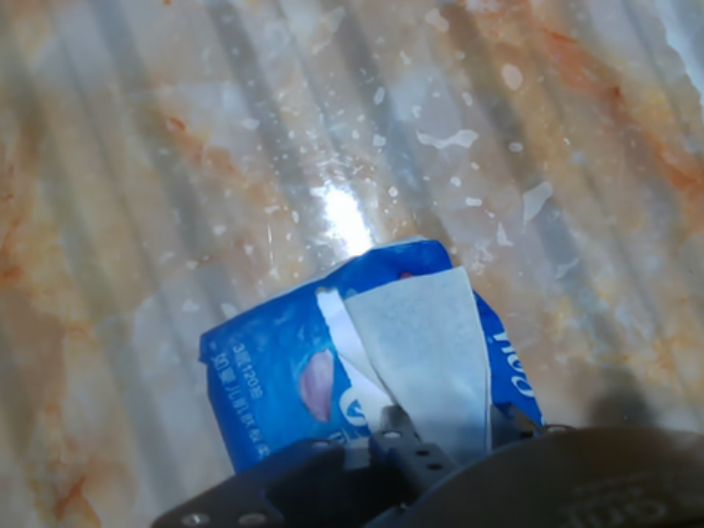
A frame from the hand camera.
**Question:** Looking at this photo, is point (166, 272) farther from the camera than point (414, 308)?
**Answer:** yes

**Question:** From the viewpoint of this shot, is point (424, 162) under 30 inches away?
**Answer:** yes

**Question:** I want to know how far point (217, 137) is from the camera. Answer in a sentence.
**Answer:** Point (217, 137) sits about 10.8 inches away.

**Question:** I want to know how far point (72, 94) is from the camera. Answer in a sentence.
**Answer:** The depth is 10.8 inches.

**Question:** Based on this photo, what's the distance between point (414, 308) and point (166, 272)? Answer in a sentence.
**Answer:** I get 4.6 inches.

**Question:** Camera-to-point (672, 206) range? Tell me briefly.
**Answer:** About 10.9 inches from the camera.

